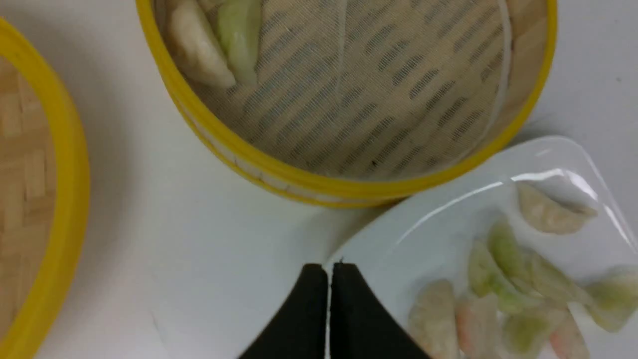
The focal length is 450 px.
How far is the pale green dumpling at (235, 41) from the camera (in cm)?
29.6
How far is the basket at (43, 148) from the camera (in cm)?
22.7
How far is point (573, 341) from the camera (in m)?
0.312
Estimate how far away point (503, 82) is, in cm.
32.0
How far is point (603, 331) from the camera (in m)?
0.323
